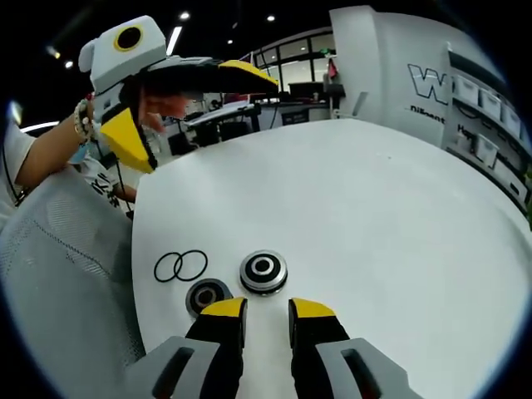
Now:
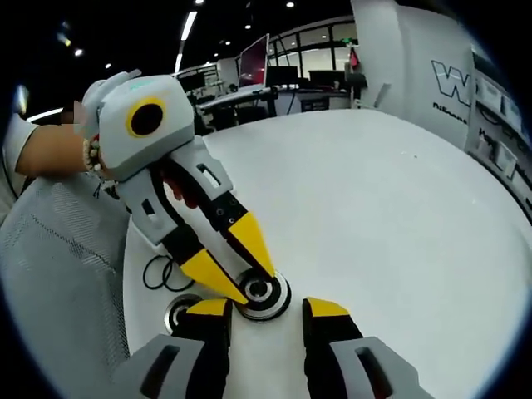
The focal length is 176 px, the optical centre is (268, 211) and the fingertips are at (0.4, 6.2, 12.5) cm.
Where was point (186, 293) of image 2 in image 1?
[200, 279]
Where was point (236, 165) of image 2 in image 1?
[225, 177]
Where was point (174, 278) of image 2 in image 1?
[185, 269]
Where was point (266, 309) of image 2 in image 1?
[269, 281]
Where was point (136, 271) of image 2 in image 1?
[147, 269]
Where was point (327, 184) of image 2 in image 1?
[311, 186]
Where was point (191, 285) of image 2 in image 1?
[203, 272]
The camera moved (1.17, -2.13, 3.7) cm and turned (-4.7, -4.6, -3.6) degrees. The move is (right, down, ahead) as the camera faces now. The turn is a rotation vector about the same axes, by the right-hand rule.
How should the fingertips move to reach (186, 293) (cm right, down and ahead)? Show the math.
In image 1: (200, 279)
Lens distortion: too large to triangulate
Depth by eye ≈ 13.7 cm
Right of the camera ≈ -7.5 cm
Down from the camera ≈ 7.5 cm
From the fingertips = (right, down, depth) − fingertips = (-7.5, 7.5, 13.7) − (0.4, 6.2, 12.5) = (-7.9, 1.3, 1.2) cm
Between the fingers? no
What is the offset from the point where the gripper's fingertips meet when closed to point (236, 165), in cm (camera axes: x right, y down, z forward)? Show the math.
In image 1: (225, 177)
Lens distortion: small
Without the rotation = (225, 177) rotated by (4.7, 4.6, 3.6) degrees = (242, 160)
Shift in x = 242 − 236 = 6 px, too small to triangulate
Depth by eye ≈ 31.1 cm
Right of the camera ≈ -5.8 cm
Down from the camera ≈ -8.6 cm
From the fingertips = (right, down, depth) − fingertips = (-5.8, -8.6, 31.1) − (0.4, 6.2, 12.5) = (-6.2, -14.8, 18.6) cm
Between the fingers? no
